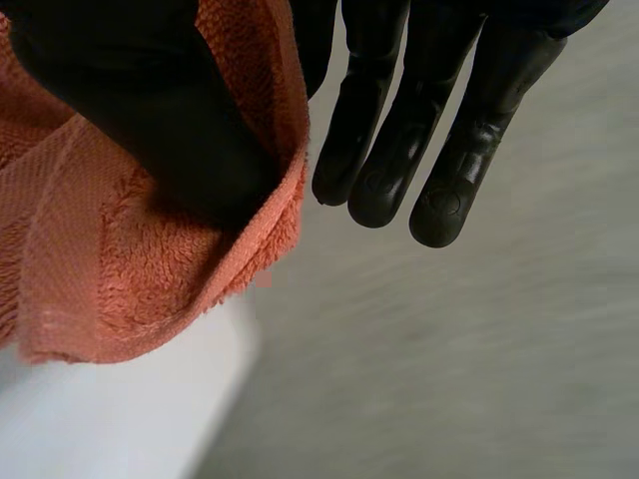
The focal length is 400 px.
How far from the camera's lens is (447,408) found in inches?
23.72

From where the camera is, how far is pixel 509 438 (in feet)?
1.97

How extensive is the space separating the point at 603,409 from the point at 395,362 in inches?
12.57

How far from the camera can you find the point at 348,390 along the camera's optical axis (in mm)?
611

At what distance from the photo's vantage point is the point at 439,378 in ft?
1.95

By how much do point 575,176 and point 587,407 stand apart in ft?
1.16

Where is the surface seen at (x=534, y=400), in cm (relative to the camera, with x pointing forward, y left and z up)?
(59.8, -33.6, -25.3)

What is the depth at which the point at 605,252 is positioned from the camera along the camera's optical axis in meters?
0.54

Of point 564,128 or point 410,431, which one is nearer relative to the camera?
point 564,128

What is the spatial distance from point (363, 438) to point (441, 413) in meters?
0.13

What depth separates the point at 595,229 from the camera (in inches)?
20.86

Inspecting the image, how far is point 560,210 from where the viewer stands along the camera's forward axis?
536mm

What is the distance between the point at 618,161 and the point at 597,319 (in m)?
0.23

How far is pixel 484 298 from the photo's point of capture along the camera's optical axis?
1.907 feet

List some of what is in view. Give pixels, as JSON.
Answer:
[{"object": "towel", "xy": [101, 259]}]

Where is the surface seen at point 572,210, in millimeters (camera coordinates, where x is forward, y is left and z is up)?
(531, -350, 36)
